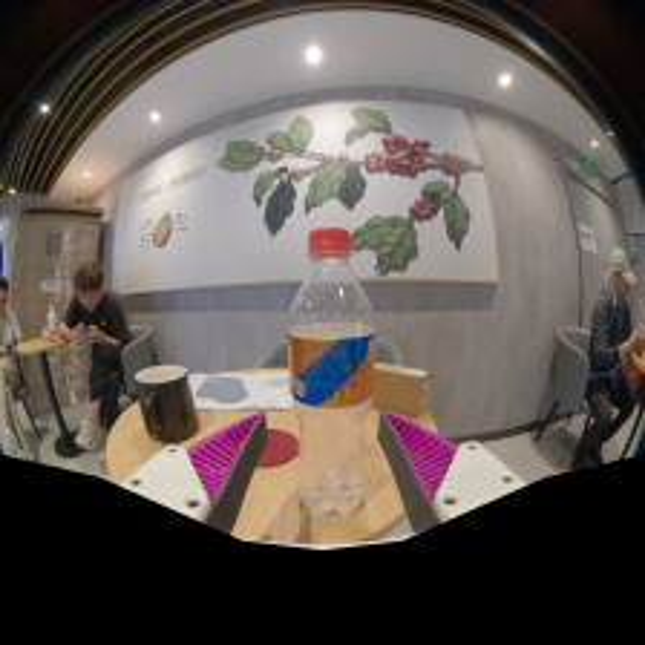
The surface at (223, 289) appears at a camera distance of one hundred fifty centimetres.
The surface at (499, 427) appears at a camera distance of one hundred thirty centimetres.
The surface at (479, 205) appears at a camera distance of one hundred ten centimetres.
